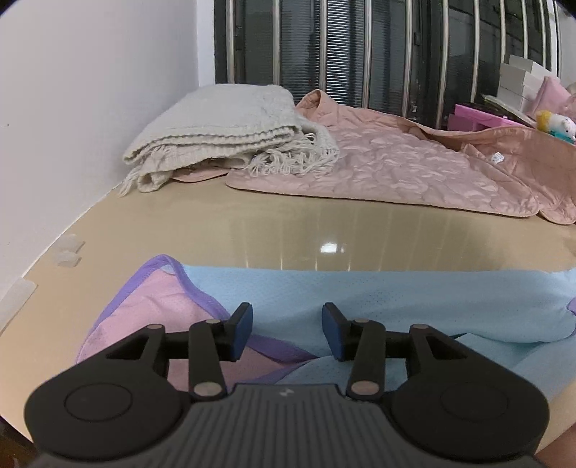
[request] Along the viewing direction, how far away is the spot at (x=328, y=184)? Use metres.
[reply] Estimated at 0.337 metres.
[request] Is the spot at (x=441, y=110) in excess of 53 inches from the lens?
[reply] nope
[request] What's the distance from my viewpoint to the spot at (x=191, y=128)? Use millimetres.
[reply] Approximately 355 millimetres.
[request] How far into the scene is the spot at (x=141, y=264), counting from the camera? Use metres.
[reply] Depth: 0.217 metres.
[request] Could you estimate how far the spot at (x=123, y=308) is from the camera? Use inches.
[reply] It's roughly 6.8 inches from the lens.
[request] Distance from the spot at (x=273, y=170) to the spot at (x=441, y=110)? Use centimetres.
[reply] Somewhere around 70.4 centimetres.
